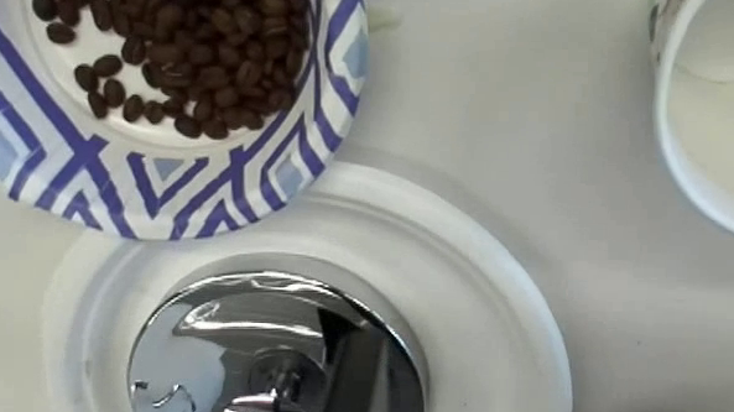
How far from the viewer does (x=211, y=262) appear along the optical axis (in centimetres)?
37.9

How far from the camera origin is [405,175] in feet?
1.177

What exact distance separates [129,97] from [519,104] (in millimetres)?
144

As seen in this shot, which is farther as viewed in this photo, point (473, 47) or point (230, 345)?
point (230, 345)

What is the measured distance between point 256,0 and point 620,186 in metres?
0.152

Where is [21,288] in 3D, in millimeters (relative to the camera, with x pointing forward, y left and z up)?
(398, 145, -36)

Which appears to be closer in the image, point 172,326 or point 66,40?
point 66,40

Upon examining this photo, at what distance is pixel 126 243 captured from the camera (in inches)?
14.10

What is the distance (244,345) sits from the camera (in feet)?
1.263

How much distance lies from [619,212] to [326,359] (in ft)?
0.448

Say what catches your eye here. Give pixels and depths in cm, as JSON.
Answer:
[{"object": "bowl", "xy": [10, 139], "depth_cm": 33.0}]

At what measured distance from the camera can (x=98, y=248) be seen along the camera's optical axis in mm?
361

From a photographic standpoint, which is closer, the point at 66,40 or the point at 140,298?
the point at 66,40

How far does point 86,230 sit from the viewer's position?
1.178 ft

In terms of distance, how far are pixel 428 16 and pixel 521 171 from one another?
0.227ft

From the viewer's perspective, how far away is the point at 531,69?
1.099 ft

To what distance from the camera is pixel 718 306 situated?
1.200ft

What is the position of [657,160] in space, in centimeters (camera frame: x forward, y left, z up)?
(34.3, -11.2, 1.8)
